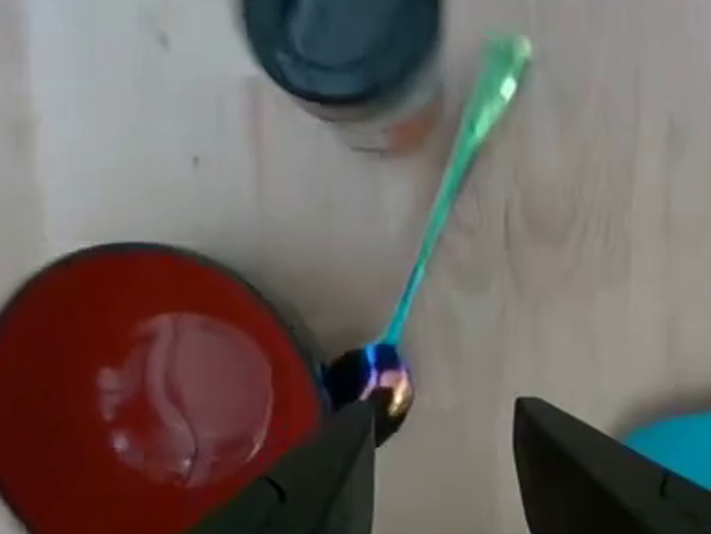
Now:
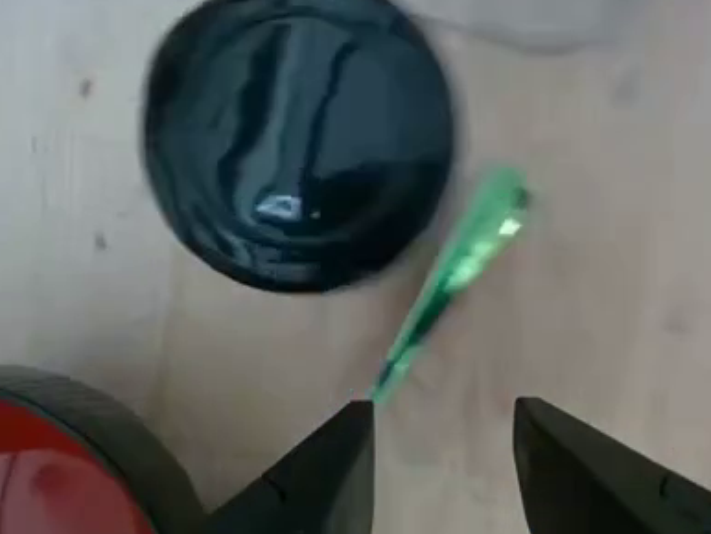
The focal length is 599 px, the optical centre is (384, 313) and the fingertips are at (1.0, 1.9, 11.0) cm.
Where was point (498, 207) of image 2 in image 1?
[498, 72]
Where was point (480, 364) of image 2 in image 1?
[511, 200]
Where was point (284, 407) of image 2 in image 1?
[359, 267]
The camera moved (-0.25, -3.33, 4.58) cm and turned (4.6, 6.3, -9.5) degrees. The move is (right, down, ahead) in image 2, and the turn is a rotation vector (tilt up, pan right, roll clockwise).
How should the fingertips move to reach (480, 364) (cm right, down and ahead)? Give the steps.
Same point in image 1: (511, 200)
Lens distortion: small
Without the rotation = (511, 200) rotated by (-4.6, -6.3, 9.5) degrees = (455, 267)
Parallax in y = 267 - 364 = -97 px
Pixels from centre = 267 - 313 = -46 px
Depth = (focal length · move down - pixels from centre · move ahead) / parallax = (599 · (-3.33) - (-46) · 4.58) / (-97) = (-1994.67 - (-210.68)) / (-97) = -1783.99 / (-97) = 18.4 cm
Right of the camera = (x - centre x) · depth / focal length = (480 - 384) · 18.4 / 599 = 2.9 cm
Down from the camera = (y - centre y) · depth / focal length = (364 - 313) · 18.4 / 599 = 1.6 cm
Offset = (right, down, depth) - fingertips = (2.9, 1.6, 18.4) - (1.0, 1.9, 11.0) = (1.9, -0.3, 7.4) cm
Is that point where the fingertips would close? no
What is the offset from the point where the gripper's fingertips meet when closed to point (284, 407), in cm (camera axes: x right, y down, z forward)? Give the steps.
Same point in image 1: (359, 267)
Lens distortion: small
Without the rotation = (359, 267) rotated by (-4.6, -6.3, 9.5) degrees = (297, 306)
Parallax in y = 306 - 407 = -101 px
Pixels from centre = 306 - 313 = -7 px
Depth = (focal length · move down - pixels from centre · move ahead) / parallax = (599 · (-3.33) - (-7) · 4.58) / (-101) = (-1994.67 - (-32.06)) / (-101) = -1962.61 / (-101) = 19.4 cm
Right of the camera = (x - centre x) · depth / focal length = (284 - 384) · 19.4 / 599 = -3.2 cm
Down from the camera = (y - centre y) · depth / focal length = (407 - 313) · 19.4 / 599 = 3.0 cm
Offset = (right, down, depth) - fingertips = (-3.2, 3.0, 19.4) - (1.0, 1.9, 11.0) = (-4.2, 1.1, 8.4) cm
Is that point where the fingertips would close? no
